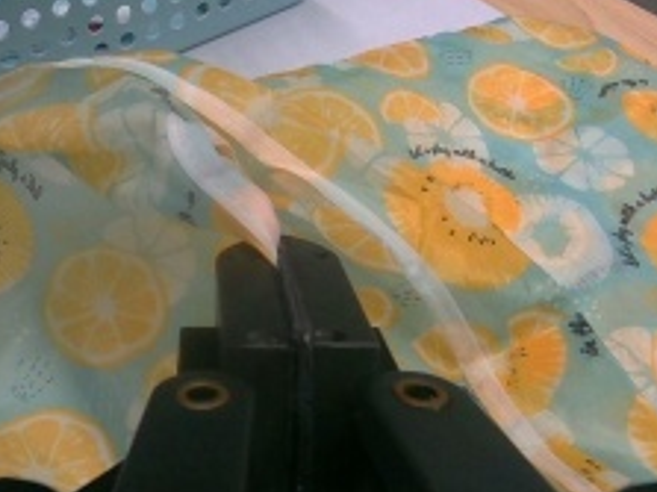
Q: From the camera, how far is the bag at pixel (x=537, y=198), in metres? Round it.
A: 0.30 m.
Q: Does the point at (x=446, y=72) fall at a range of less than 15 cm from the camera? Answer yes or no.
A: No.
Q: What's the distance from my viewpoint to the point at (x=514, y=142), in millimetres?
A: 318 mm.
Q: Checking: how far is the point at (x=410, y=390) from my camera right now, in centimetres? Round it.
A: 8 cm.
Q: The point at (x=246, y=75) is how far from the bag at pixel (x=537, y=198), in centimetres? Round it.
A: 16 cm.
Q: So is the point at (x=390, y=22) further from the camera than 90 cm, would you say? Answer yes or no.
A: No.
